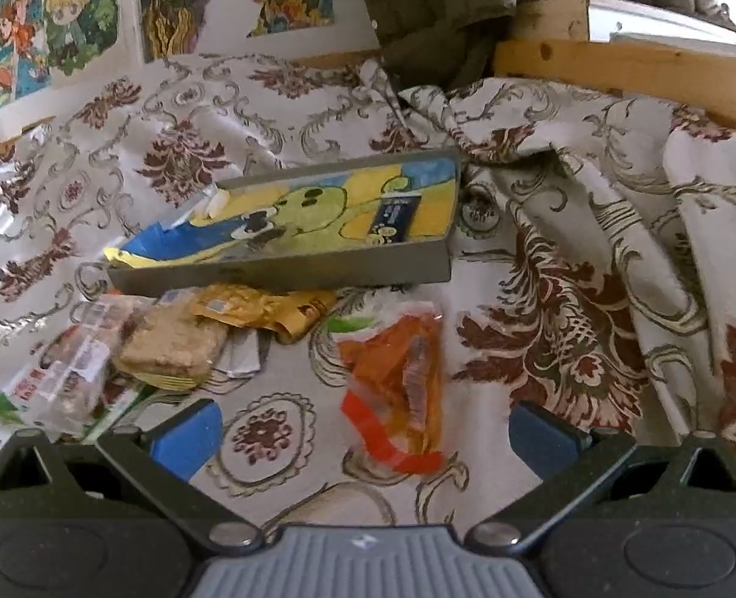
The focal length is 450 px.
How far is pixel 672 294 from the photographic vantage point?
0.20m

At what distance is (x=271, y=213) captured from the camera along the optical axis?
547 millimetres

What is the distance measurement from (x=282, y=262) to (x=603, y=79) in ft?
1.36

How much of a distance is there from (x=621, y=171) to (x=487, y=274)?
0.14 metres

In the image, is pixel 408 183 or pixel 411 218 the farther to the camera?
pixel 408 183

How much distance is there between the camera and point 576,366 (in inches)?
8.61

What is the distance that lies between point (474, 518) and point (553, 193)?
280mm

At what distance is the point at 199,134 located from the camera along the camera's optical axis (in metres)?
0.67

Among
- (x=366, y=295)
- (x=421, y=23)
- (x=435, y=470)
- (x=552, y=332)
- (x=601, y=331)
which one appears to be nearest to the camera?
(x=435, y=470)

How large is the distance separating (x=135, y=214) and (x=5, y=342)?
11.83 inches

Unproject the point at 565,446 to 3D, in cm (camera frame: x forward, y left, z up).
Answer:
(9.0, -4.4, -3.3)

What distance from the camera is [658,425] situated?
18.1 cm

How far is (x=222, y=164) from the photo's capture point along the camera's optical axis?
0.64 m

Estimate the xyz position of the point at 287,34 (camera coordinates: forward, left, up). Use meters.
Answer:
(1.054, 0.217, 0.715)

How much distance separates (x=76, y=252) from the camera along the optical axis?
19.99 inches

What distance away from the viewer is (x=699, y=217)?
19.4 cm

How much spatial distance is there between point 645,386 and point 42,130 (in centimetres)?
114.4

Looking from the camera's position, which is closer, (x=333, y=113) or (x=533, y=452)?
(x=533, y=452)

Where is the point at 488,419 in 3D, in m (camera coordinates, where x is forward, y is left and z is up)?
(0.227, -0.064, -0.064)

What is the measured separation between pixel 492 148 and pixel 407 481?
387 millimetres

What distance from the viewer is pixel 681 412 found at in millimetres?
173

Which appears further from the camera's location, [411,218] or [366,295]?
[411,218]

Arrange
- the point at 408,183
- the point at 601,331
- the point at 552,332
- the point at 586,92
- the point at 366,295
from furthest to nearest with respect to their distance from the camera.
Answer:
the point at 408,183, the point at 586,92, the point at 366,295, the point at 552,332, the point at 601,331
